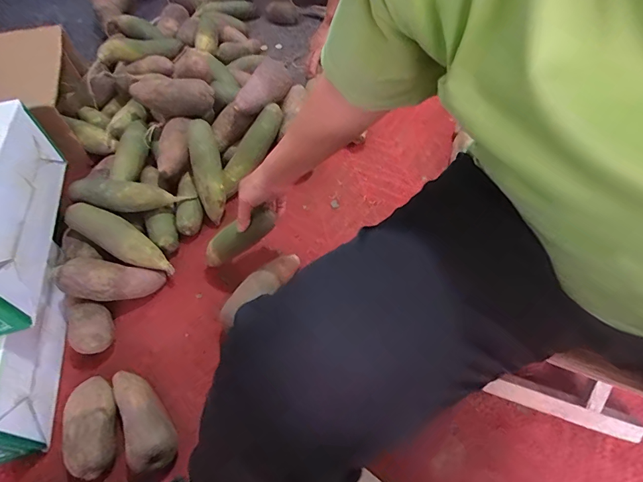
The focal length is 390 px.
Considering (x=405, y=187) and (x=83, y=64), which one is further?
(x=83, y=64)

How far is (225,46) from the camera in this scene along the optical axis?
1109mm

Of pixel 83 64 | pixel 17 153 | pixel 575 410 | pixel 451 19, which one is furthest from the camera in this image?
pixel 83 64

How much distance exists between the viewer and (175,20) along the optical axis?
1163mm

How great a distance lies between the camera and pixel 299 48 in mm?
1169

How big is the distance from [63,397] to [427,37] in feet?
2.405

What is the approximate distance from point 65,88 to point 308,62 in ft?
1.955

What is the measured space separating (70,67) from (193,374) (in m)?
0.819

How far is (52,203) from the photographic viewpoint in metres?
0.674

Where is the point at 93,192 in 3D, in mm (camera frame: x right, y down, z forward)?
(-419, -88, 715)

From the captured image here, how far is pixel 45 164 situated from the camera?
2.236 feet

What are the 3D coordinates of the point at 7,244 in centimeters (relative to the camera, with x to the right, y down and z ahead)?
(-43.7, 0.5, 54.1)

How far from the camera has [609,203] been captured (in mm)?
212

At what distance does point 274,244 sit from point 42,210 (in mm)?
392

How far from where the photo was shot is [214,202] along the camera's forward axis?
0.760m

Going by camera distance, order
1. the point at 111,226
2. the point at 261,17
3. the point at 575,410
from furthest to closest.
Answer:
the point at 261,17, the point at 111,226, the point at 575,410

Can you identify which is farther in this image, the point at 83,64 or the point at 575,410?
the point at 83,64

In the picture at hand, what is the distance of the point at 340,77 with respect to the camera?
378 millimetres

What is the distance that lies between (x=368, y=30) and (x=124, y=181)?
63.8cm

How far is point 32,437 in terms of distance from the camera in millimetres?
545

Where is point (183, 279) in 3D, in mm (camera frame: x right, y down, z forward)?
(-261, 72, 737)

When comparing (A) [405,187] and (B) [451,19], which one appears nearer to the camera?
(B) [451,19]

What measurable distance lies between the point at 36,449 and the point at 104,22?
1.209 m
